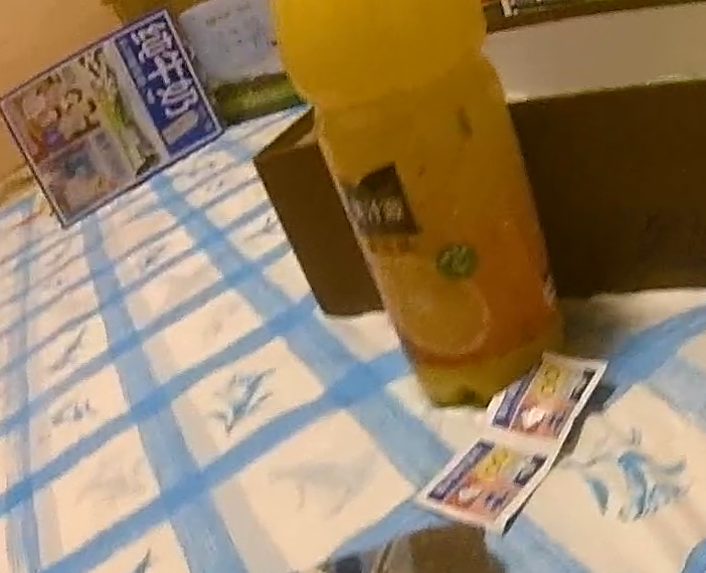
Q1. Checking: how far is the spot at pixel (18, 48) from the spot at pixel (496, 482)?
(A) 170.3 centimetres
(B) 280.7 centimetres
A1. (A) 170.3 centimetres

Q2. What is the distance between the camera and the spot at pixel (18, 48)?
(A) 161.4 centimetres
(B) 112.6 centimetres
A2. (A) 161.4 centimetres

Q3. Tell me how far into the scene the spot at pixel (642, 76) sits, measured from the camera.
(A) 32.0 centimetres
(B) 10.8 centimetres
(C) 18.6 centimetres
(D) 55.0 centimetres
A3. (D) 55.0 centimetres

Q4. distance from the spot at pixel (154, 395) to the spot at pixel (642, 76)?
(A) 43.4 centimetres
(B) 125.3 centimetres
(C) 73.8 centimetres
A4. (A) 43.4 centimetres

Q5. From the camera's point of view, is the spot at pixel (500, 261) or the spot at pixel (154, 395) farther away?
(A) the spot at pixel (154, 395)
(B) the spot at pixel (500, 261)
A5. (A) the spot at pixel (154, 395)

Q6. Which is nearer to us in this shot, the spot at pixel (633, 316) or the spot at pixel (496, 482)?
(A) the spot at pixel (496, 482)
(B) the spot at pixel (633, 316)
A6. (A) the spot at pixel (496, 482)

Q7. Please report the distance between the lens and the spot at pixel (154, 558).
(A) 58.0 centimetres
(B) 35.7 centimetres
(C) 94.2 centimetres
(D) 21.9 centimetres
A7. (B) 35.7 centimetres

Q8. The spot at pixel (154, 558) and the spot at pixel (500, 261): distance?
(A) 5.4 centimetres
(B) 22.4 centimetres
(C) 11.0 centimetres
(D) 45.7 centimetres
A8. (B) 22.4 centimetres

